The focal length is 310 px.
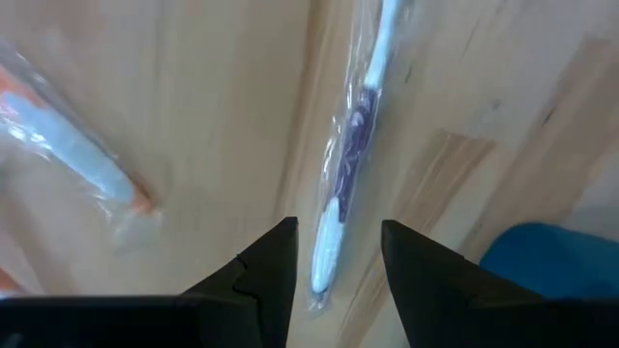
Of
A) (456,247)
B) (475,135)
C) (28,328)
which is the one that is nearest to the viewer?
(28,328)

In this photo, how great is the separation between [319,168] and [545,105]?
9.9cm

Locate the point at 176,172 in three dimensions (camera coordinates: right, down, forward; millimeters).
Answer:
(-63, -2, 144)

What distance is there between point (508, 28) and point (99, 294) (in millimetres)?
243

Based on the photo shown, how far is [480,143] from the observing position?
5.42 inches

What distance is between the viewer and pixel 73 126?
13.3 cm

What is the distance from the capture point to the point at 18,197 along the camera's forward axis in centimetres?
15.0

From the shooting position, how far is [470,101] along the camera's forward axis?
129 millimetres

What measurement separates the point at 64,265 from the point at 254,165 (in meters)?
0.126

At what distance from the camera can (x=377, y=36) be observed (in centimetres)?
11.5

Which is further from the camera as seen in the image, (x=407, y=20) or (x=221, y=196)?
(x=221, y=196)

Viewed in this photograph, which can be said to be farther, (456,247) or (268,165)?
(456,247)

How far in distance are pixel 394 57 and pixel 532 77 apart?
57 millimetres

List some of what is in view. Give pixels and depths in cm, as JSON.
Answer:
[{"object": "orange toothbrush", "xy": [81, 155], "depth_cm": 13.5}]

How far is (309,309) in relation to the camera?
0.614ft

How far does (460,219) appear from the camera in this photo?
15.7 cm

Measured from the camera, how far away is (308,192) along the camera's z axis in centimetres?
15.0

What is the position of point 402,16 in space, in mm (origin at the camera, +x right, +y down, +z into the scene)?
(33, -59, 114)
